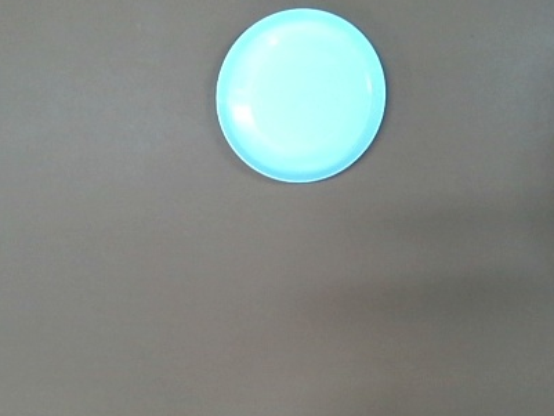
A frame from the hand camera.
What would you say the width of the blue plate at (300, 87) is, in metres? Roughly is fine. 0.18 metres.
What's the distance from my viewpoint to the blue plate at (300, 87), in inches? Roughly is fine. 23 inches.
